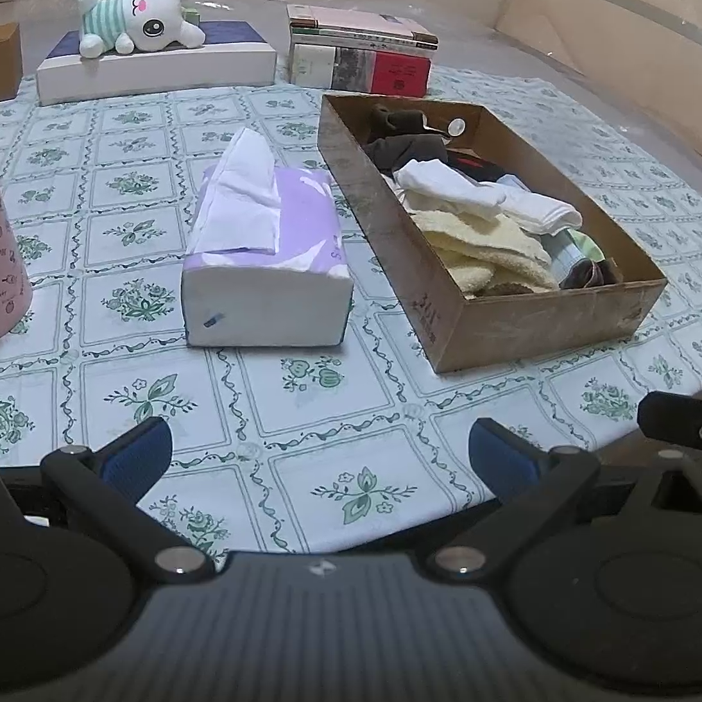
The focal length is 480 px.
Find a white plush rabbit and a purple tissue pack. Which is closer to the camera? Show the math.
White plush rabbit: at (140, 16), depth ~ 54.5 cm
Purple tissue pack: at (262, 260), depth ~ 26.1 cm
Compare the depths: 26.1 < 54.5
Closer to the camera: purple tissue pack
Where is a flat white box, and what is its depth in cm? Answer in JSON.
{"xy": [160, 70], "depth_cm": 59.8}
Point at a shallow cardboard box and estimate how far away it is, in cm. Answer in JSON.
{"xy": [527, 324], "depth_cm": 29.6}
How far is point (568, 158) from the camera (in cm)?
66.1
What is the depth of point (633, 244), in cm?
35.2
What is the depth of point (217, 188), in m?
0.307
